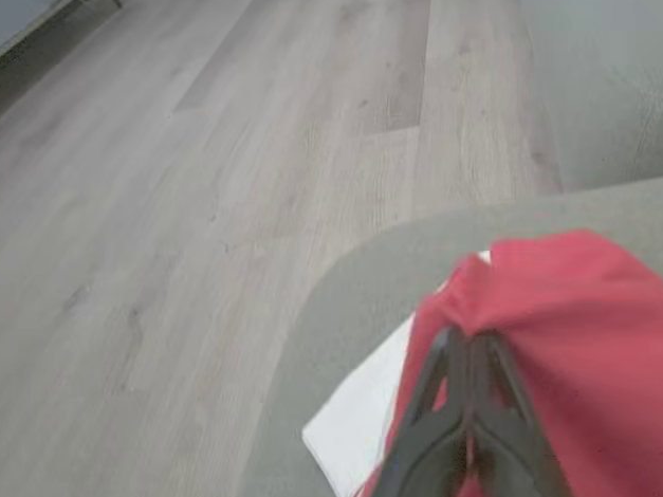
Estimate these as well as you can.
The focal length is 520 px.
* **the white cloth near (355, 423) depth from viewpoint:** 23.6 centimeters
* **depth to point (146, 456):** 77.7 centimeters
* **point (50, 210) camera depth:** 143.5 centimeters
* **point (328, 30) observed depth:** 173.9 centimeters
* **nearer the camera, point (507, 124) or point (374, 5):** point (507, 124)
* **estimated 3D distance, point (146, 456) to the white cloth near (355, 423):** 63.8 centimeters
* **point (311, 210) z-depth:** 105.9 centimeters
* **point (630, 144) distance from lens:** 43.4 centimeters
